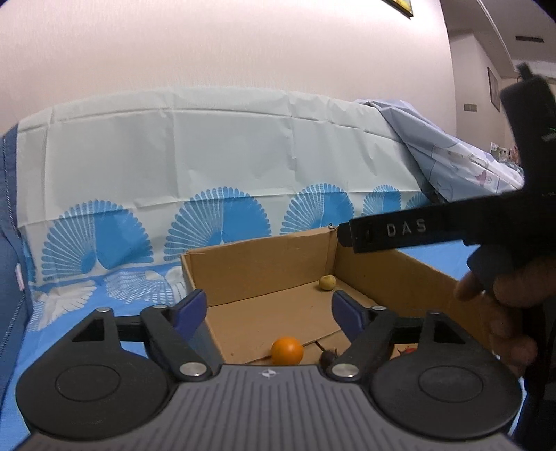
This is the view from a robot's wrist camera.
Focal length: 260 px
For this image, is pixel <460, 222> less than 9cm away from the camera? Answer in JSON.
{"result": false}
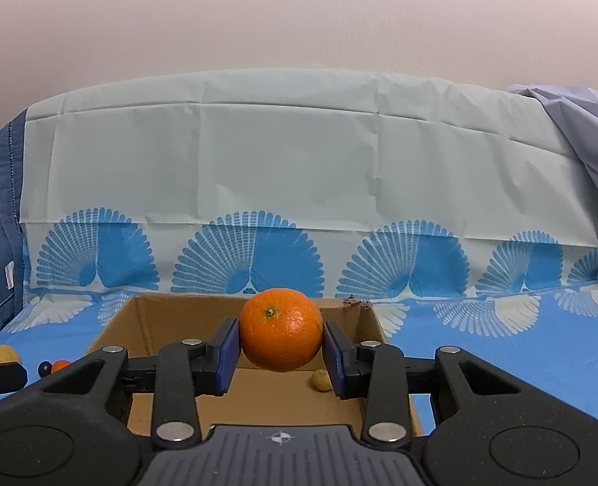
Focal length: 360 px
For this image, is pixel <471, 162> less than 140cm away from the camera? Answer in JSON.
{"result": true}
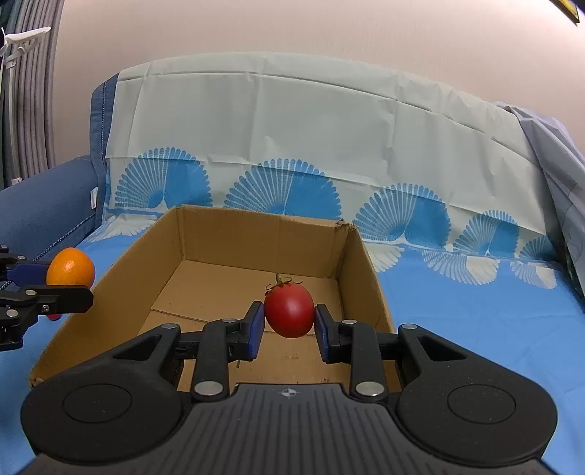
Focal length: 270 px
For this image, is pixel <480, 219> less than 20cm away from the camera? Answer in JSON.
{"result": false}
